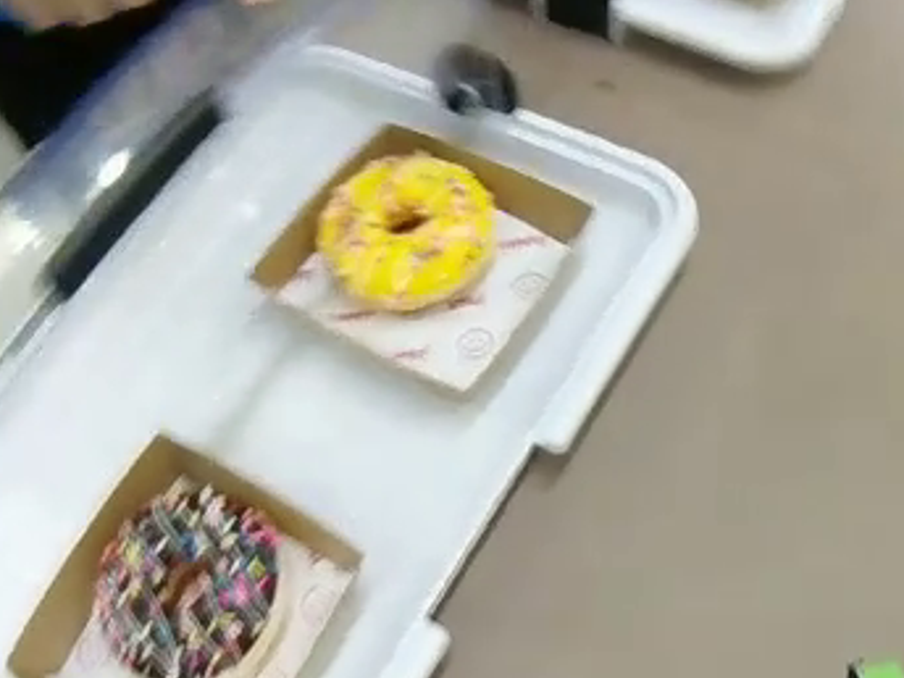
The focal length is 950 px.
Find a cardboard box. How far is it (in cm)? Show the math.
Pixel: (453, 345)
Endpoints: (314, 197), (537, 308)
Apparent span = √((537 − 314)² + (308 − 197)²) = 249 px
Actual span ≈ 14.0 cm
Distance from the camera = focal length × actual span ÷ apparent span = 950 × 14.0 ÷ 249 = 53.4 cm
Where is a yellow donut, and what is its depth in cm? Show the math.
Pixel: (406, 235)
Endpoints: (342, 280), (479, 183)
Apparent span = √((479 − 342)² + (280 − 183)²) = 168 px
Actual span ≈ 9.1 cm
Distance from the camera = focal length × actual span ÷ apparent span = 950 × 9.1 ÷ 168 = 51.5 cm
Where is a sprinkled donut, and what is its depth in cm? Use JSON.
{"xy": [190, 571], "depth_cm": 40.5}
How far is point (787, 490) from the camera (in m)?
0.456
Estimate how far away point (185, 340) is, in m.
0.502
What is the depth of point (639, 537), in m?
0.449
